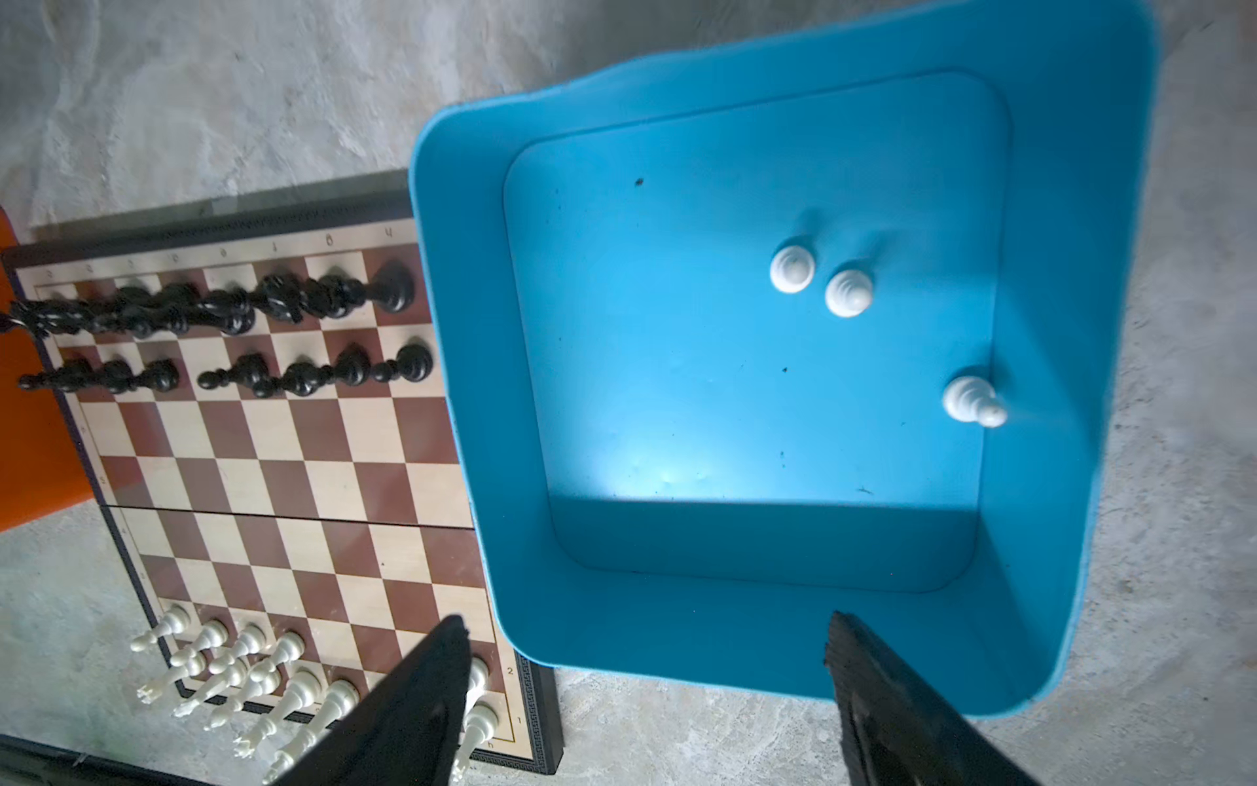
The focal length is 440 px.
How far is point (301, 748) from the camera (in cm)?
23.6
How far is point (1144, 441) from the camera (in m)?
0.16
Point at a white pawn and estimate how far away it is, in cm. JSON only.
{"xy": [172, 623], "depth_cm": 27.8}
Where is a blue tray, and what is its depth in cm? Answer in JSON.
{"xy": [727, 473], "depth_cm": 19.3}
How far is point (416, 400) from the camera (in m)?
0.20
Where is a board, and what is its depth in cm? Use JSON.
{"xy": [285, 509], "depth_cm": 24.0}
